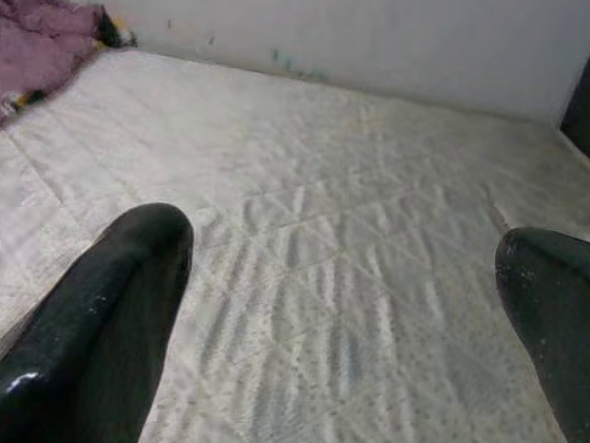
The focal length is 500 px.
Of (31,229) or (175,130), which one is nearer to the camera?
(31,229)

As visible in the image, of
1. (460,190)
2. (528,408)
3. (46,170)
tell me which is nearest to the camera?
(528,408)

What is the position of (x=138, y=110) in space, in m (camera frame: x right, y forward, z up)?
(-0.330, 1.046, 0.235)

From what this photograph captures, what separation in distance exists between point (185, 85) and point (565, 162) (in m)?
0.94

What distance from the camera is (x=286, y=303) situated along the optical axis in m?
0.63

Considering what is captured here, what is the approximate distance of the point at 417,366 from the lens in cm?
57.1

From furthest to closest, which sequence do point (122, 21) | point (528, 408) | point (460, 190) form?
point (122, 21)
point (460, 190)
point (528, 408)

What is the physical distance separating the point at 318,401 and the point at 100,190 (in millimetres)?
480

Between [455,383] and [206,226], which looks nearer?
[455,383]

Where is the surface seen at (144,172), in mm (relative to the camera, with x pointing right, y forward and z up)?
(-254, 842, 84)

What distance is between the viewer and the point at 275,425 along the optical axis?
1.586ft

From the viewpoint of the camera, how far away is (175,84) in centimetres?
119.9

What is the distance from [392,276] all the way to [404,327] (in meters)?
0.10

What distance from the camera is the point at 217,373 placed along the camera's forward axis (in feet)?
1.72

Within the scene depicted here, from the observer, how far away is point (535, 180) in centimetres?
105.4

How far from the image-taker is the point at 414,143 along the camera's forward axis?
1.13 meters

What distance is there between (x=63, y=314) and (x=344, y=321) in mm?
569

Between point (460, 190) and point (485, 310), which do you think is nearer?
point (485, 310)

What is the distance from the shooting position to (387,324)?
0.62 meters

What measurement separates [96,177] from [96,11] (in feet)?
2.21

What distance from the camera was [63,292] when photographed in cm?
7.0

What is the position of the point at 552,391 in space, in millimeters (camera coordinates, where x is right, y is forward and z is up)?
(43, 81, -28)
